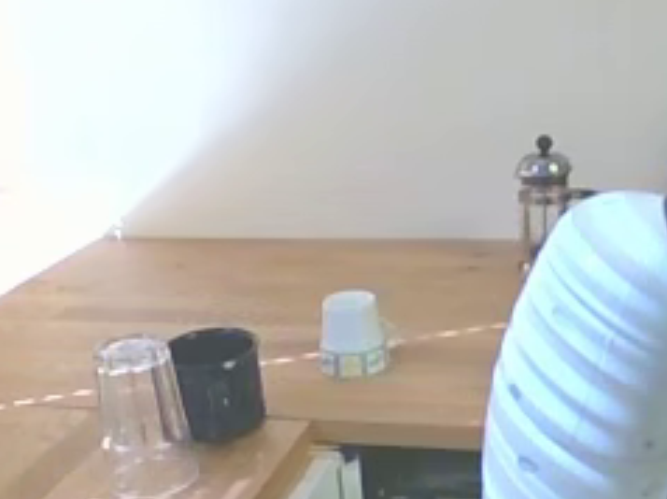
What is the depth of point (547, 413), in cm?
58.5
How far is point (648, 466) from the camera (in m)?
0.591
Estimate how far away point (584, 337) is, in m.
0.564
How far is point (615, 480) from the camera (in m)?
0.585
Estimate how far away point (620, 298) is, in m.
0.551
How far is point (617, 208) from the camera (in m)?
0.553
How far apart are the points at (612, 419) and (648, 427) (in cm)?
2.0
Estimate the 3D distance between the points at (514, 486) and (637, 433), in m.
0.073
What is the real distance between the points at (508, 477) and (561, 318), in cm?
9.7
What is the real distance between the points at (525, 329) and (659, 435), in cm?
9.1
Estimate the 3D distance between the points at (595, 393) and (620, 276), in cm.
6.3
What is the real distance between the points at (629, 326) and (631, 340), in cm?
0.8
